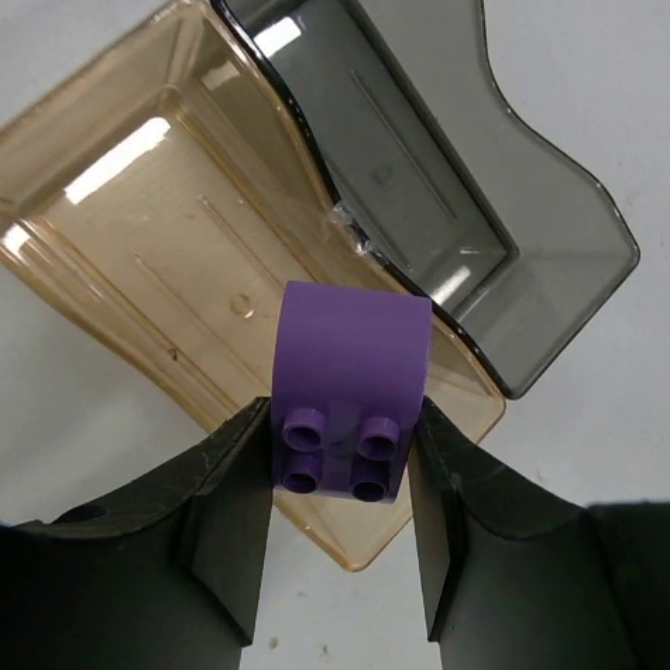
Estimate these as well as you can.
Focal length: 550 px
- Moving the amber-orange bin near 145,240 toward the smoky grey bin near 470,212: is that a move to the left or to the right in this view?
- right
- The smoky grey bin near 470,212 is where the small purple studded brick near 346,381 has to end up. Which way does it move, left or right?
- right
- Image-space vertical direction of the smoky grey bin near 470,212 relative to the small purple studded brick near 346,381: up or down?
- up
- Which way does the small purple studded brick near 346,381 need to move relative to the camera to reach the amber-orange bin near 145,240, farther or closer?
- farther
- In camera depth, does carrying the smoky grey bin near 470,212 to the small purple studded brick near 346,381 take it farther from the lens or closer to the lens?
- closer
